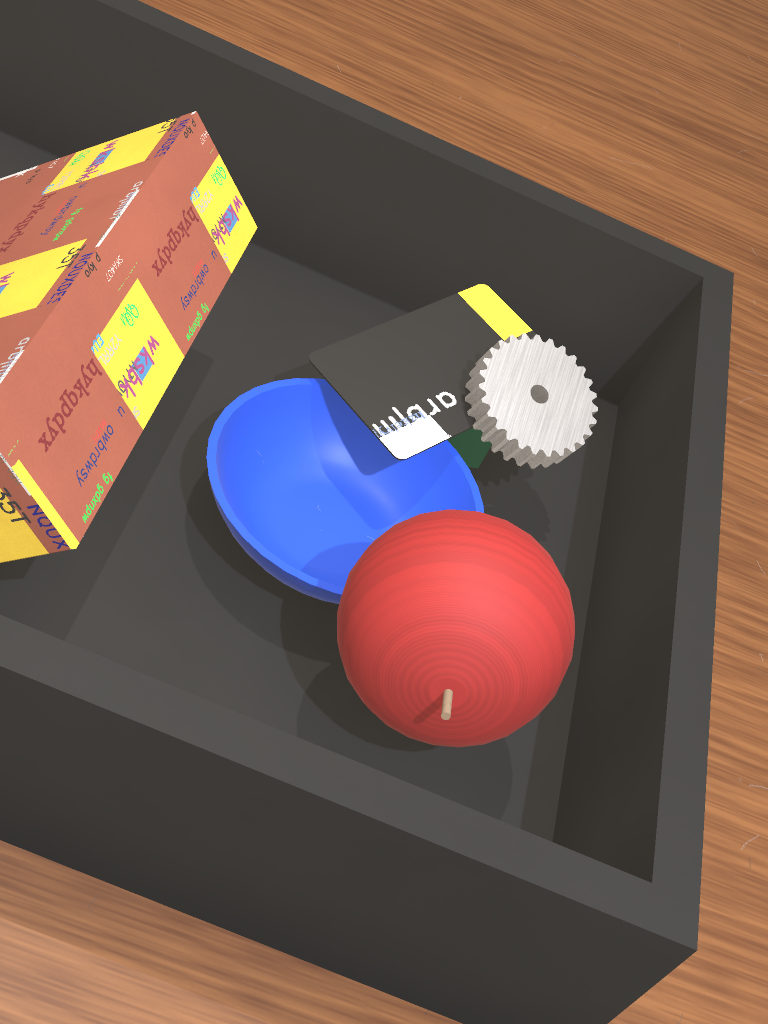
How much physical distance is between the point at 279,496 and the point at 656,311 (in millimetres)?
180

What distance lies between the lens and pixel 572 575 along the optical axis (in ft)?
1.602

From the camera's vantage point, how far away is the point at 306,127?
20.16 inches

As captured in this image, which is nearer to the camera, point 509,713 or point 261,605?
point 509,713

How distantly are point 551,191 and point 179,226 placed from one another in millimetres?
172

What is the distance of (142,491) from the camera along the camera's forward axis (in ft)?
1.453

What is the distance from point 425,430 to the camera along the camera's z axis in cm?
45.4

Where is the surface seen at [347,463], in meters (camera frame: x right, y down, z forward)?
(-0.013, -0.017, 0.475)

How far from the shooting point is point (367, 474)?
0.475 meters

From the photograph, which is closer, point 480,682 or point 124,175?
point 480,682

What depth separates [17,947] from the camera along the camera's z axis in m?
0.334

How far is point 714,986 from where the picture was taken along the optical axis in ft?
1.304

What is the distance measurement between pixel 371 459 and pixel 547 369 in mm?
70

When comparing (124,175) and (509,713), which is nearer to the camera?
(509,713)

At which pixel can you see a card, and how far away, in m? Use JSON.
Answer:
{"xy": [419, 368], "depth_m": 0.471}

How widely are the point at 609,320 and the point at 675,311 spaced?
0.027 m

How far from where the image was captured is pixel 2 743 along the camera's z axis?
1.046ft

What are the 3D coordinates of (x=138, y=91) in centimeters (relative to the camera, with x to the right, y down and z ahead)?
(-9.6, -16.4, 51.8)
